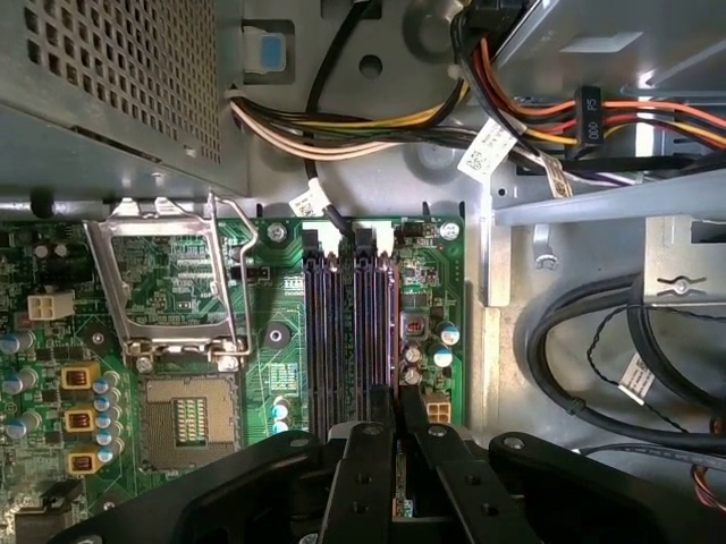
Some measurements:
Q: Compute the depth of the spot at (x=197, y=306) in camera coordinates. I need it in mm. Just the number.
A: 187
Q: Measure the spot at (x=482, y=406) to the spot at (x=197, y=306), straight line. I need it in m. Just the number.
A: 0.135
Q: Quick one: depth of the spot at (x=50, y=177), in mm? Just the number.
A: 118
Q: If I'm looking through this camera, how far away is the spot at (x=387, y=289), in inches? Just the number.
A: 7.3
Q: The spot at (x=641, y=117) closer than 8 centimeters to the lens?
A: No.
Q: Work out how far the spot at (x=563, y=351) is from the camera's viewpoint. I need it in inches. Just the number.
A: 8.3
